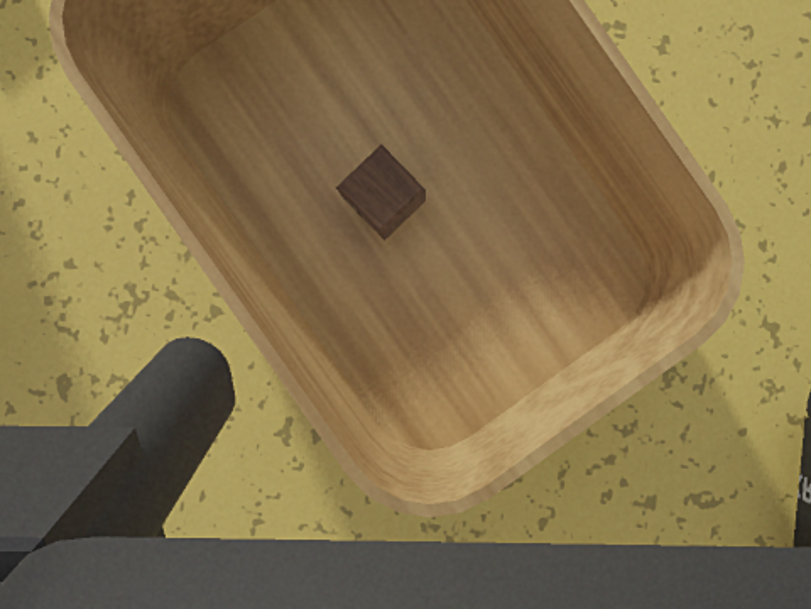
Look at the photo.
Need to align with the surface at (x=296, y=494): what's my horizontal and vertical correction, in cm? Tell me briefly.

Just 7.3 cm left and 9.9 cm down.

Need to align with the cube @ (x=382, y=192): what's my horizontal and vertical correction, in cm? Tell me briefly.

Just 3.9 cm left and 1.0 cm up.

Need to align with the surface at (x=467, y=137): what's my horizontal and vertical correction, in cm? Tell me briefly.

Just 1.0 cm left and 2.3 cm up.

